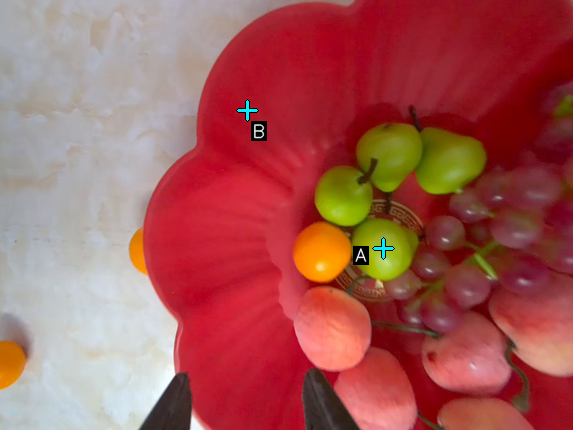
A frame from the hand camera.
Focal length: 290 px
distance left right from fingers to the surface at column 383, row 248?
right: 2.9 in
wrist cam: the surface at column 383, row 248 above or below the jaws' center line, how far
up: 0.3 in
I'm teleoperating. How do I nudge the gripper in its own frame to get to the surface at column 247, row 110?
right: 0.1 in, up: 2.7 in, forward: 3.6 in
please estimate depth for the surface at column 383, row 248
5.9 in
